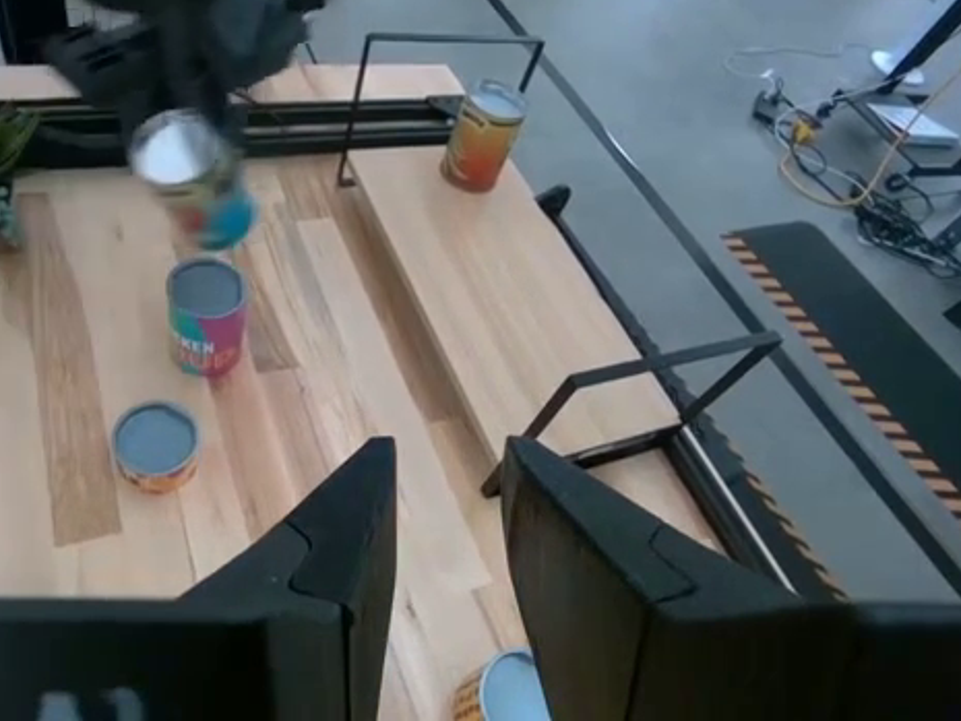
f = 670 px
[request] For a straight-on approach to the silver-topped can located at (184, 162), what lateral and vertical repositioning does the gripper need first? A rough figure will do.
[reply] 159 mm left, then 14 mm up
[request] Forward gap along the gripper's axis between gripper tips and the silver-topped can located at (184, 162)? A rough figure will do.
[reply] 391 mm
